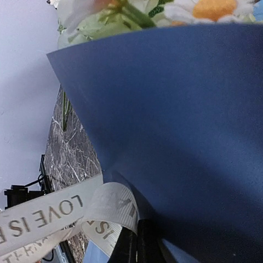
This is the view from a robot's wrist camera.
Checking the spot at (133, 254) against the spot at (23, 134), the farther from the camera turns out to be the spot at (23, 134).
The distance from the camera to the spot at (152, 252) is 2.4 inches.
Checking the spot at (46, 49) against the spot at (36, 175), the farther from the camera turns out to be the spot at (36, 175).
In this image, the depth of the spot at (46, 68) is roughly 22.7 inches.
